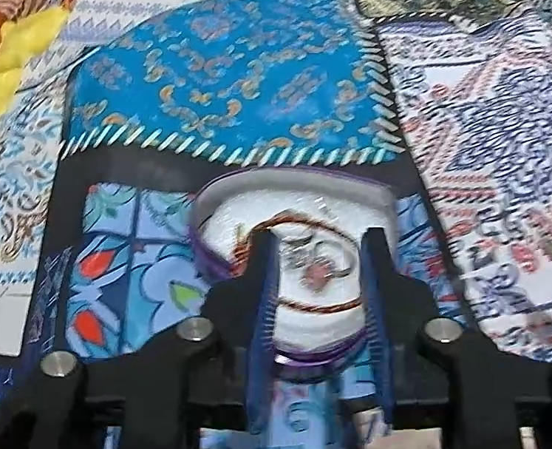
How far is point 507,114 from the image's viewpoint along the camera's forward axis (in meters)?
0.251

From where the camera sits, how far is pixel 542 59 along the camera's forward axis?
0.893ft

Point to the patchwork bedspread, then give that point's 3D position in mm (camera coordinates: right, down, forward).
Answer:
(247, 82), at (-20, -96, 298)

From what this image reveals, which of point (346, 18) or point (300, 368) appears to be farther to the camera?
point (346, 18)

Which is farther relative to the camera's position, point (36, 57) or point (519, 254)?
point (36, 57)

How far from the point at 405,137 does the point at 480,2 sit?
29.5cm

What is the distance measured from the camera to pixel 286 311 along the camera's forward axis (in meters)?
0.193

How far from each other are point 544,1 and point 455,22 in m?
0.309

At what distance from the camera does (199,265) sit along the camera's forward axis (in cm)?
21.3

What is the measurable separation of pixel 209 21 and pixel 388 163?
0.579 ft

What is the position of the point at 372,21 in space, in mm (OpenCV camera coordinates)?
(84, -176, 361)

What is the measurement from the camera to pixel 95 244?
0.218 meters

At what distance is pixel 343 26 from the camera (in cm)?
34.9

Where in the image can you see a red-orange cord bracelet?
[326, 309]

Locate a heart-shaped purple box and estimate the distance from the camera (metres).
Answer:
(218,197), 0.220 metres

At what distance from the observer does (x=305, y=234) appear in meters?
0.214

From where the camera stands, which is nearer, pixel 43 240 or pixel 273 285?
pixel 273 285

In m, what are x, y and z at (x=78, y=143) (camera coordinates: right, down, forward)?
(-0.121, -0.044, 0.255)

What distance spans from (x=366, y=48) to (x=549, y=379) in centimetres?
30.4

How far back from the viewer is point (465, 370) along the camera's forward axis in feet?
0.230
